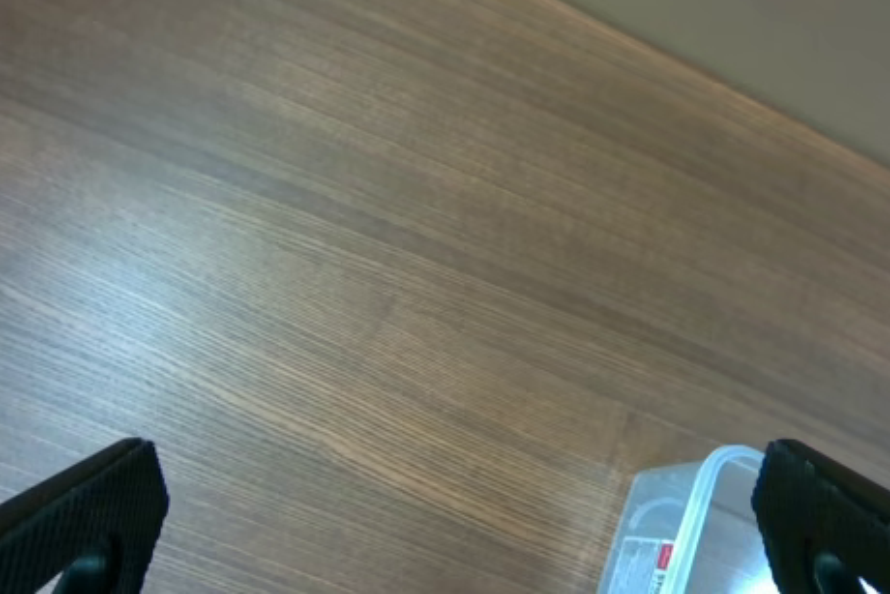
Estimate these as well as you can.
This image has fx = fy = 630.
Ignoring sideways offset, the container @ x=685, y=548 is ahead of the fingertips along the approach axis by 120 millimeters.
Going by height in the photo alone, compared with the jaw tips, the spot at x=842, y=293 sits higher.
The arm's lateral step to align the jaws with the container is 99 millimeters right.
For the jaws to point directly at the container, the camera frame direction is down.
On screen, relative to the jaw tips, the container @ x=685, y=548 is lower.
